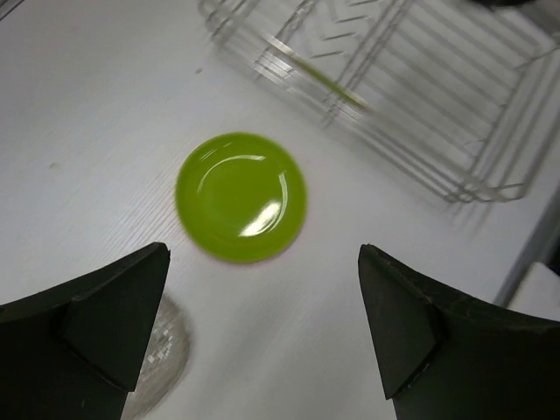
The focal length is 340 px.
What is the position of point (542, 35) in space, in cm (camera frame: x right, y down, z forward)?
(40.5, -26.8, 51.4)

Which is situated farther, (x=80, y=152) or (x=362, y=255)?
(x=80, y=152)

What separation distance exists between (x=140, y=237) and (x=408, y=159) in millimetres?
350

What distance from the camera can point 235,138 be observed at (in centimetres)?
41.1

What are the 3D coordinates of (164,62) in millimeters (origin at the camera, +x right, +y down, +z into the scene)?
(-136, -189, 427)

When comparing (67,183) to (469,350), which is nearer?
(469,350)

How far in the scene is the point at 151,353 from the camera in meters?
0.371

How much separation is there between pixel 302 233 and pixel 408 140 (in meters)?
0.193

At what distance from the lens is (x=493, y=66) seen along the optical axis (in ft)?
1.621

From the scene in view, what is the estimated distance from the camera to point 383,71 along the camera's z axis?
18.40 inches

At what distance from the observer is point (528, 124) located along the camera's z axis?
1.599 ft

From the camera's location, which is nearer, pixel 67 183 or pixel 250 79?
pixel 67 183

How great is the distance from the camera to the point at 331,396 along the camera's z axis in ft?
1.288

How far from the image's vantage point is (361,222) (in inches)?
16.93

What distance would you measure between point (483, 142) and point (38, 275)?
58.0cm

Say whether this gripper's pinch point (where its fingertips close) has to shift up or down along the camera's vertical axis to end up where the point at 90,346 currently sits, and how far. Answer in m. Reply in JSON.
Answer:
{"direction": "down", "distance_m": 0.018}

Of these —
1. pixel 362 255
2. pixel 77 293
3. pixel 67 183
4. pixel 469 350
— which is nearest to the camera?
pixel 469 350

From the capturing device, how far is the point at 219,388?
0.378m

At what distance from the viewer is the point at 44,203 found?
0.382 m

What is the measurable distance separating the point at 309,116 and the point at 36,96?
0.328m

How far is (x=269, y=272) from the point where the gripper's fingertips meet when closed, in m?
0.261

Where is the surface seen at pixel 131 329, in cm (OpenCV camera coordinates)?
(-4.8, 3.9, 11.5)

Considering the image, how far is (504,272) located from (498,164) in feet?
0.486

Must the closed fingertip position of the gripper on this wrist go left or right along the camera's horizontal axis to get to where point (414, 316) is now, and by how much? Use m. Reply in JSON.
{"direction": "right", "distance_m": 0.042}

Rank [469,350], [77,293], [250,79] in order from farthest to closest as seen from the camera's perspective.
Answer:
[250,79]
[77,293]
[469,350]

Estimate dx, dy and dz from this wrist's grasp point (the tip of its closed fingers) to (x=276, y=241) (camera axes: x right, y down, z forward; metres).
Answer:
(0.009, 0.017, 0.254)

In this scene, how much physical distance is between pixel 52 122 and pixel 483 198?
55.1 cm
